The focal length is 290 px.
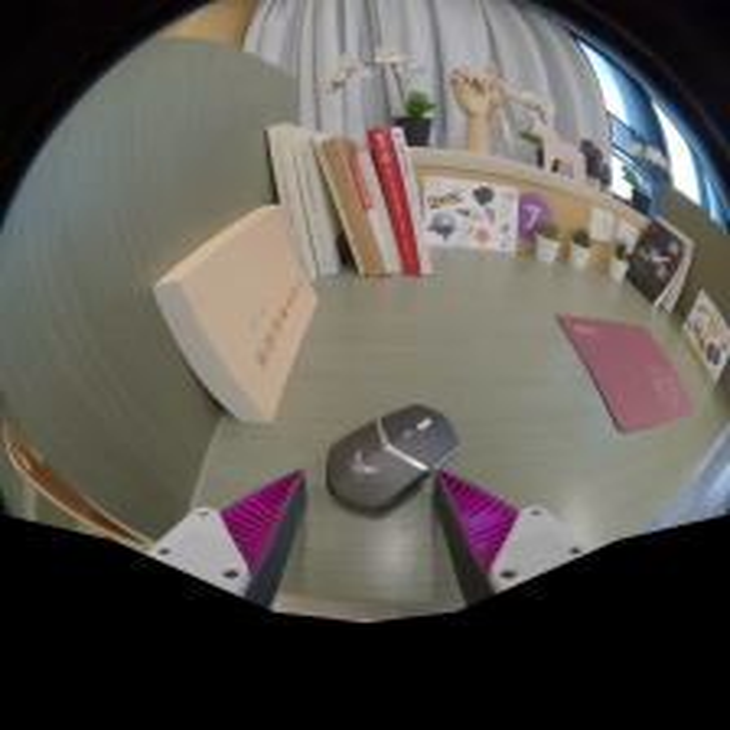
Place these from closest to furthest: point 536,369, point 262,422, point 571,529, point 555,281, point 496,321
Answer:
point 571,529 → point 262,422 → point 536,369 → point 496,321 → point 555,281

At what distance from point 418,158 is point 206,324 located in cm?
51.2

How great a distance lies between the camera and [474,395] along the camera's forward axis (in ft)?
0.85

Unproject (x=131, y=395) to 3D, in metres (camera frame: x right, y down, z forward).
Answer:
(-0.150, 0.020, 0.135)

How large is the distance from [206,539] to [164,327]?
15.8cm

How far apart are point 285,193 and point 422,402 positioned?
1.095ft

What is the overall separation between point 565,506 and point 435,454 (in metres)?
0.13

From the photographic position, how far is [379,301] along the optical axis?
391mm

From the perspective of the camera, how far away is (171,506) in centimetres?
15.8

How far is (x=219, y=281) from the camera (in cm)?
19.6

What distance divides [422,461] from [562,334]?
290 millimetres

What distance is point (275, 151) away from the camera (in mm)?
295

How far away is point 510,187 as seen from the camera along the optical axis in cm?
45.9

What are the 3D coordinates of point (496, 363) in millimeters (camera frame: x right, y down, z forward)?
(143, -1, 289)

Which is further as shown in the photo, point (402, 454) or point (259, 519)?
point (402, 454)

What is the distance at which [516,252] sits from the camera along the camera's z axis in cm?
54.0

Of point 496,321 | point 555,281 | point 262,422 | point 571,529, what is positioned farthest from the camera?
point 555,281

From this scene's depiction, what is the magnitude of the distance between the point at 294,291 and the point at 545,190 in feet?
1.91

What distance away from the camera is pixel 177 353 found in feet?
0.61

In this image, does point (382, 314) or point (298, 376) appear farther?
point (382, 314)

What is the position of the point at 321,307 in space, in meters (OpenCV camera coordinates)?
(-0.062, -0.078, 0.389)

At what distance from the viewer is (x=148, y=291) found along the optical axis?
0.15m

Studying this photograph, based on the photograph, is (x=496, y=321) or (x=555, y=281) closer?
(x=496, y=321)
